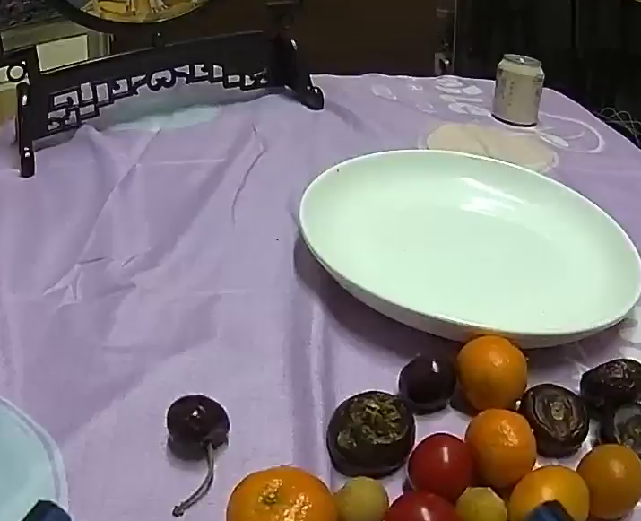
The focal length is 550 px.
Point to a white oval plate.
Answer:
(474, 307)

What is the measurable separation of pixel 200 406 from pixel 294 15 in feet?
2.013

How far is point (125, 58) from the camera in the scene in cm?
62.1

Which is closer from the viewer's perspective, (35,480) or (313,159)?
(35,480)

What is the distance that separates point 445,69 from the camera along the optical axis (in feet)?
4.587

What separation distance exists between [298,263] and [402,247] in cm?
7.8

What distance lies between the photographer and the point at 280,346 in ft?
1.039

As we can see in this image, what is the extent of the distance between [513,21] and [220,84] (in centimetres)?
89.2

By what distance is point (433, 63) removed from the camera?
1.360m

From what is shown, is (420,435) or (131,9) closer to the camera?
(420,435)

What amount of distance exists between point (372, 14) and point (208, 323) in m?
1.195

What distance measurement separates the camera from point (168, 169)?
1.751 feet

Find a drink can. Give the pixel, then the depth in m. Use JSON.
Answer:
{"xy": [518, 88], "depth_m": 0.673}

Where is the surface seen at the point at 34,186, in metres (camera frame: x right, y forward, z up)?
(-0.297, 0.523, 0.087)

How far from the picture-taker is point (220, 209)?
45.2 cm

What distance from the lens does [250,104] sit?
72.4 cm

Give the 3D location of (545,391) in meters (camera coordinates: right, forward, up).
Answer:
(0.121, 0.270, -0.066)

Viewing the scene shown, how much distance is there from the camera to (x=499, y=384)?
26.2 cm

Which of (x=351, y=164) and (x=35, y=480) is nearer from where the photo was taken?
(x=35, y=480)

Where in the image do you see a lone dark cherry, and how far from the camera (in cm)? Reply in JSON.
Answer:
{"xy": [195, 427], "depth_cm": 24.1}
